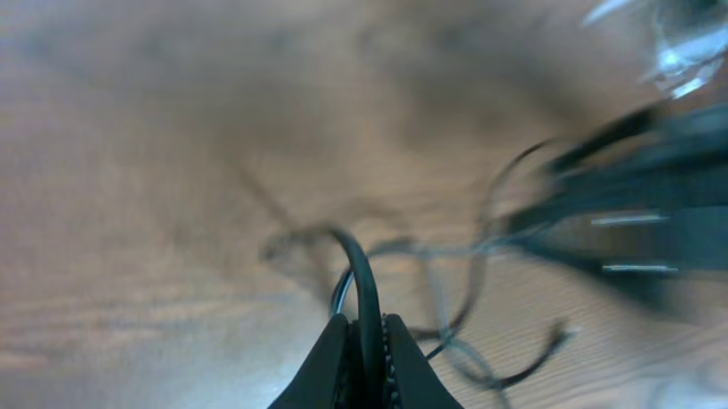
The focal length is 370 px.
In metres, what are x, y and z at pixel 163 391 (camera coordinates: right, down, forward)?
(-0.157, 0.144, 0.282)

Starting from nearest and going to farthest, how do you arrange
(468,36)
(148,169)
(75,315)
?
1. (75,315)
2. (148,169)
3. (468,36)

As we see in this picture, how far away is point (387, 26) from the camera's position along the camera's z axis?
41.5cm

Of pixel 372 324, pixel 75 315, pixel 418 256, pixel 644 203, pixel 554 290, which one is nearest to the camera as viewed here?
pixel 372 324

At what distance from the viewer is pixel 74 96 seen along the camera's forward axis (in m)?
0.31

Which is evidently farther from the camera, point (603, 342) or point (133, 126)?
point (603, 342)

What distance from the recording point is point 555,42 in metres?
0.49

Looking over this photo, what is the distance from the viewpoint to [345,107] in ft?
1.24

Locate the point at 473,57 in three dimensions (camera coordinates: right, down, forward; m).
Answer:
(0.128, -0.177, 0.441)

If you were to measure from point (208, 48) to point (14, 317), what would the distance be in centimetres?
26.9

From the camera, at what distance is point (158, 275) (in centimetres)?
29.8

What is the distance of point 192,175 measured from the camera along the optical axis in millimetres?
322

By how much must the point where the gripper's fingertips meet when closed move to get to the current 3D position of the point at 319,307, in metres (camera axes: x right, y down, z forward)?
(-0.041, 0.057, 0.232)

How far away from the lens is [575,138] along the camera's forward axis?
0.46m

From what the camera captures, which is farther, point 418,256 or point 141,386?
point 418,256

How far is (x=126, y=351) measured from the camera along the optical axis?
28.1 centimetres

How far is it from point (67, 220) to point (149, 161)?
0.246 feet

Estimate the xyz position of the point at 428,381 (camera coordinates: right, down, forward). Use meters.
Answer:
(0.011, 0.030, 0.063)

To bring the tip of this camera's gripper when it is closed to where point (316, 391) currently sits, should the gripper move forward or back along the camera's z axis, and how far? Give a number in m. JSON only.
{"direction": "back", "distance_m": 0.035}

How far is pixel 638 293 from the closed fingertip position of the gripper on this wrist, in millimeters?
123

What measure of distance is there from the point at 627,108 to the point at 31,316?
676 mm

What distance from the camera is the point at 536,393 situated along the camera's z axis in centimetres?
36.7

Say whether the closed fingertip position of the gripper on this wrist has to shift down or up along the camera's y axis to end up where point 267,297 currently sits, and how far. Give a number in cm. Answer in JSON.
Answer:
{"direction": "down", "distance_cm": 4.6}

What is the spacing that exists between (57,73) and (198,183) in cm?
14.9

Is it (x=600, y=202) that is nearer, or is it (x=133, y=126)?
(x=600, y=202)

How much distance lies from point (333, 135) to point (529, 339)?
289 millimetres

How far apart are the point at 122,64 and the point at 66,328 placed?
0.738ft
